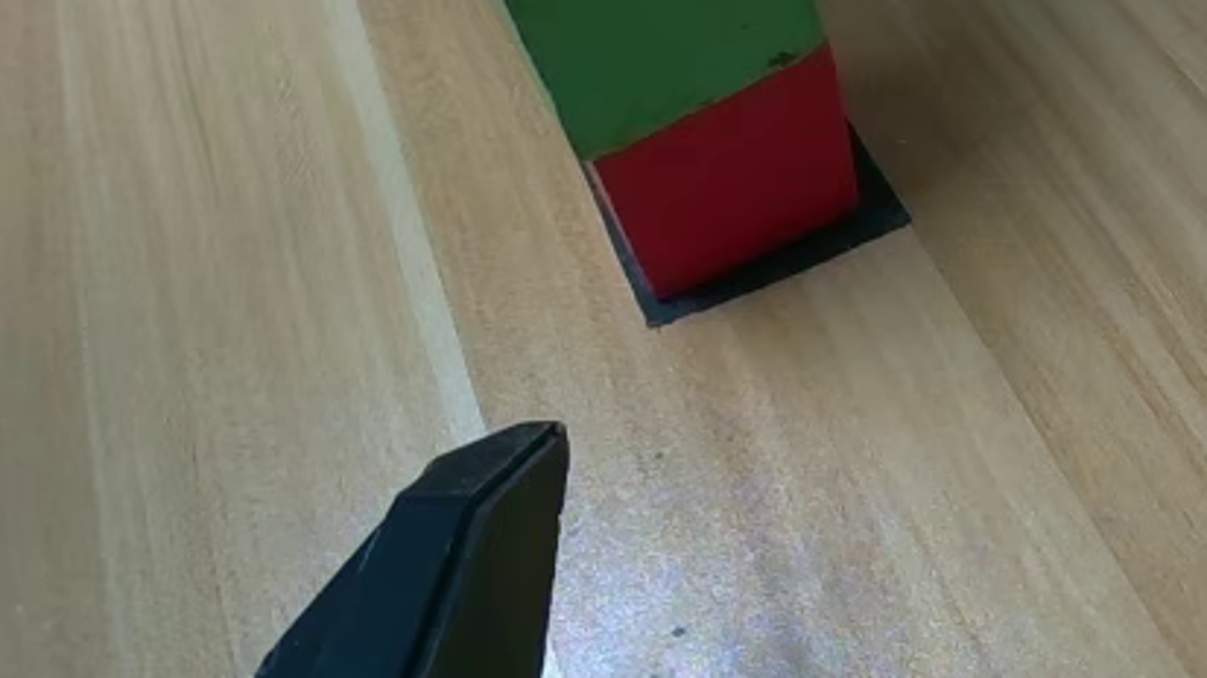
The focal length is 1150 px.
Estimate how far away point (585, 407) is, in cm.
19.0
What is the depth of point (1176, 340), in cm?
17.9
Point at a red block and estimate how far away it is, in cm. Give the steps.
Location: (752, 170)
Edges: (622, 236), (845, 126)
Span in pixels = sqrt((845 - 622)**2 + (236 - 126)**2) = 249 px
Real span ~ 4.0 cm
Distance = focal length * real span / span in pixels = 1150 * 4.0 / 249 = 18.5 cm
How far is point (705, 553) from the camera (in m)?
0.174
